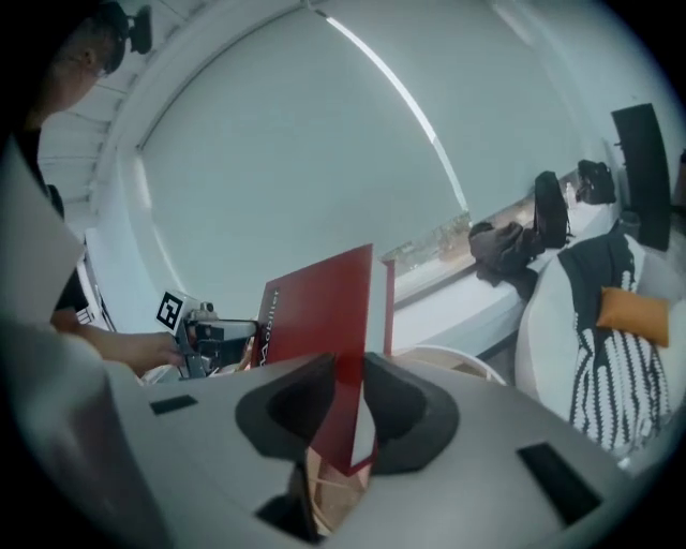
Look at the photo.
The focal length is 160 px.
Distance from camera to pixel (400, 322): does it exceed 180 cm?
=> Nope.
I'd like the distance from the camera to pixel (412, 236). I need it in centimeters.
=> Around 69.3 cm.
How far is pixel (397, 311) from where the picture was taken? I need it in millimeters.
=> 903 mm.
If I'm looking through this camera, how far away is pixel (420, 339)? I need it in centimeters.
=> Pixel (420, 339) sits about 63.8 cm away.
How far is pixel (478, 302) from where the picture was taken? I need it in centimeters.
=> 61.3 cm or so.
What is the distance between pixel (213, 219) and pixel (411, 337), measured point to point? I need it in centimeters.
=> The distance is about 117.6 cm.
